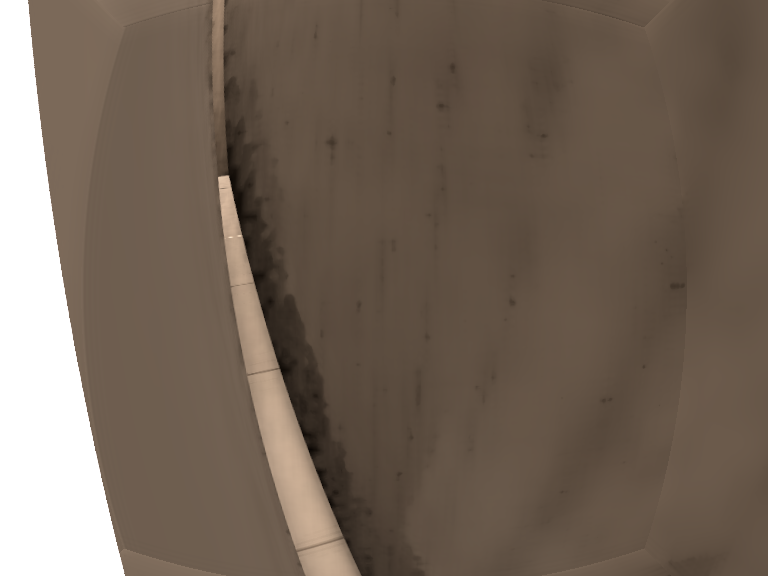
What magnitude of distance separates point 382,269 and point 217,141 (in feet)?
9.01

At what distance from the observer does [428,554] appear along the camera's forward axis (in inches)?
7.80

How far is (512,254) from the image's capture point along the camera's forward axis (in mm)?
101

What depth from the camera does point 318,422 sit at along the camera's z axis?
1.568ft

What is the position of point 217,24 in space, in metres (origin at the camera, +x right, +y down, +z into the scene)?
(-1.131, -1.791, 2.022)

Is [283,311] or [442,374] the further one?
[283,311]

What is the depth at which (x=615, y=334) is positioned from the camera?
7.3 centimetres

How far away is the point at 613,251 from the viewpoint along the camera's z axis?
71mm

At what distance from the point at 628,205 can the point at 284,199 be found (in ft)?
1.31

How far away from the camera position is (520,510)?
0.365 feet

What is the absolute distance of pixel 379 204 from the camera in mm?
179

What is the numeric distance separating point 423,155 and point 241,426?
123 mm

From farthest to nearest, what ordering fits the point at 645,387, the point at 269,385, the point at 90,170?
1. the point at 269,385
2. the point at 645,387
3. the point at 90,170

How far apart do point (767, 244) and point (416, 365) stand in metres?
0.15

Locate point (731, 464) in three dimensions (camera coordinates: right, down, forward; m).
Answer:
(0.066, 0.033, 0.046)

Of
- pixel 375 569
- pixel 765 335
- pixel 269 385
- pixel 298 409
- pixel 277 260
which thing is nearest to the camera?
pixel 765 335

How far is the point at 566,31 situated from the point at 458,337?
102mm

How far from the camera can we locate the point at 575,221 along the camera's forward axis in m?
0.08

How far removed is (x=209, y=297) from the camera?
4.52 inches

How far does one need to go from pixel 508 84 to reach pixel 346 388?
25.8 centimetres

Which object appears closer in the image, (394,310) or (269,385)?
(394,310)

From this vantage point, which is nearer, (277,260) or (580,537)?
(580,537)

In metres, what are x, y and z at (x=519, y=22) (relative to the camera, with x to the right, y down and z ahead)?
(0.034, -0.067, 0.077)
